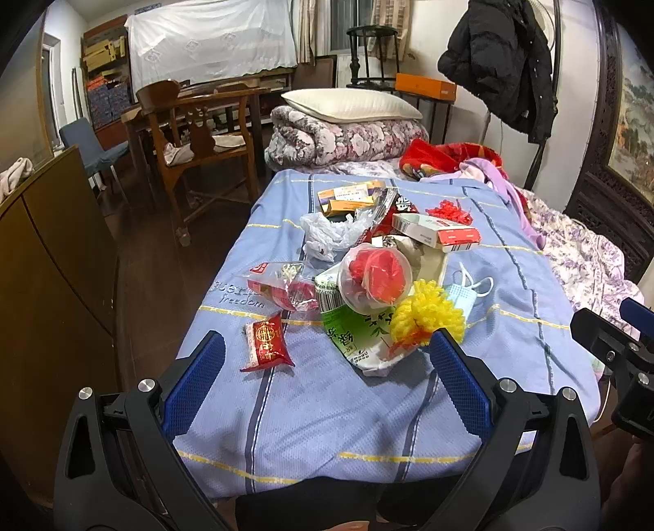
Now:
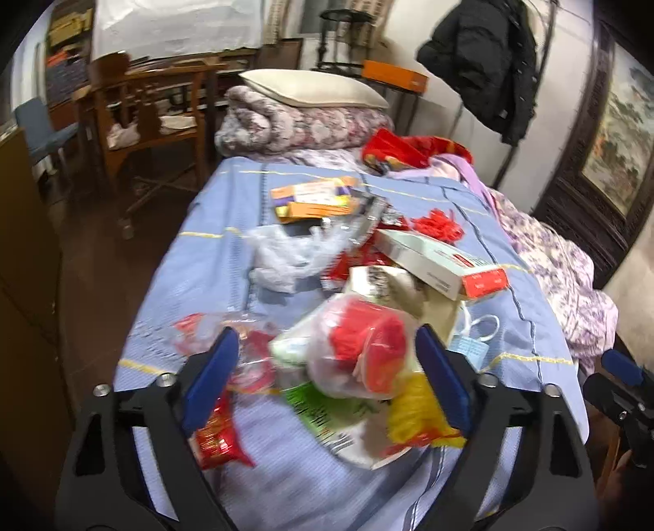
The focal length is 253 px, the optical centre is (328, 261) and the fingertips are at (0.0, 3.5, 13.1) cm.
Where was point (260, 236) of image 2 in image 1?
[309, 220]
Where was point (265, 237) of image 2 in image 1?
[313, 221]
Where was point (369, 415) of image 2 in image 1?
[381, 336]
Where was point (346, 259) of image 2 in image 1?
[370, 235]
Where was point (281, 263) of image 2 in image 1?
[324, 236]
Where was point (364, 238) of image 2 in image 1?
[382, 219]
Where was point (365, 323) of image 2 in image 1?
[368, 255]
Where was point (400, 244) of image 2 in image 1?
[406, 220]
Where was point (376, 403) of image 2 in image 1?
[385, 326]
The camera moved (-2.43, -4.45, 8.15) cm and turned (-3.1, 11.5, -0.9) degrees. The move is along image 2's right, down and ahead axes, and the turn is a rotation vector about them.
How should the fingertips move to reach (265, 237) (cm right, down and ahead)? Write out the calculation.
Same point in image 1: (313, 221)
Lens distortion: small
Corrected for the turn = (313, 221) rotated by (3.1, -11.5, 0.9) degrees = (261, 205)
Disparity in y = 205 - 237 = -32 px
Pixels from centre = 205 - 261 = -56 px
Depth = (focal length * move down - pixels from centre * move ahead) / disparity = (253 * (-4.45) - (-56) * 8.15) / (-32) = (-1125.85 - (-456.4)) / (-32) = -669.45 / (-32) = 20.9 cm
Right of the camera: about -5.3 cm
Down from the camera: about -2.1 cm
Offset = (right, down, depth) - fingertips = (-5.3, -2.1, 20.9) - (0.0, 3.5, 13.1) = (-5.3, -5.6, 7.8) cm
Between the fingers? no
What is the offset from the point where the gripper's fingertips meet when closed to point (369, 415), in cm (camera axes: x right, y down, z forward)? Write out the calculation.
Same point in image 1: (381, 336)
Lens distortion: too large to triangulate
Depth by eye: about 13.6 cm
Right of the camera: about 2.6 cm
Down from the camera: about 9.8 cm
Offset = (right, down, depth) - fingertips = (2.6, 9.8, 13.6) - (0.0, 3.5, 13.1) = (2.6, 6.3, 0.5) cm
Between the fingers? no
